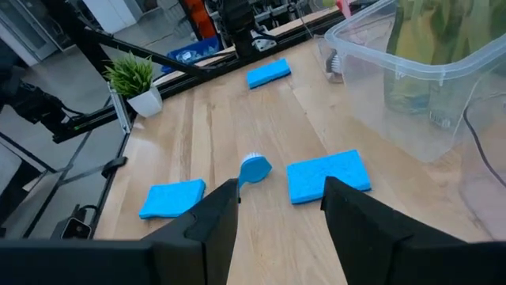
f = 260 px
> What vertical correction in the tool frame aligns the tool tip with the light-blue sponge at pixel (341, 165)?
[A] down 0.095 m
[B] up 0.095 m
A
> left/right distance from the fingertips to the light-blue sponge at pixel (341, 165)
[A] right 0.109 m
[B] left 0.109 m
A
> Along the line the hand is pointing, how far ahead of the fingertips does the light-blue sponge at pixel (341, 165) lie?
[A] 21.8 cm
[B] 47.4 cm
A
